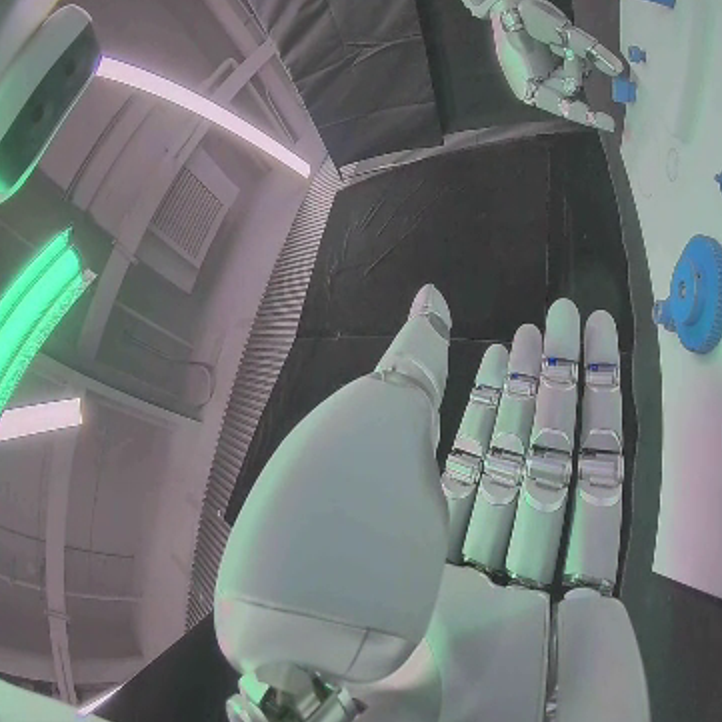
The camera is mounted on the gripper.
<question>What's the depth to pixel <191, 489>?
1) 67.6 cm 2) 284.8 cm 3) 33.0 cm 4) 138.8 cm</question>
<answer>4) 138.8 cm</answer>
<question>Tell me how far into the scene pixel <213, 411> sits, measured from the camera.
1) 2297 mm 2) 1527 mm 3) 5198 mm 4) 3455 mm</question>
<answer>2) 1527 mm</answer>
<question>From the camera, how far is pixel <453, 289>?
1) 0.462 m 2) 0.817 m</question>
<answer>2) 0.817 m</answer>
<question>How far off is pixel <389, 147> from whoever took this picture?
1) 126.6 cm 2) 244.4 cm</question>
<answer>1) 126.6 cm</answer>
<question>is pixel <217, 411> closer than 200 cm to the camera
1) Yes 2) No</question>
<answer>1) Yes</answer>
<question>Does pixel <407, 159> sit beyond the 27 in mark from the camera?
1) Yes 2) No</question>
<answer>1) Yes</answer>
